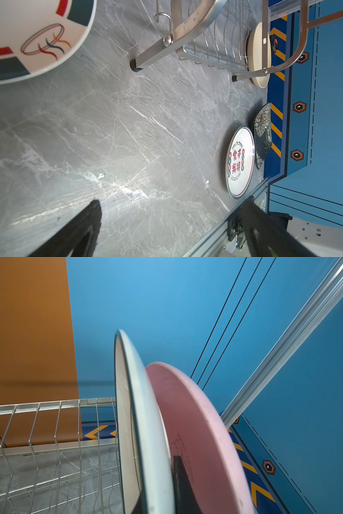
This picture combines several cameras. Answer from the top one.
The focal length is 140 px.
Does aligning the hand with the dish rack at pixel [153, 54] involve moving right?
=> no
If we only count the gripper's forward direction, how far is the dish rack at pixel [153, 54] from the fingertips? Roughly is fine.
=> 11cm
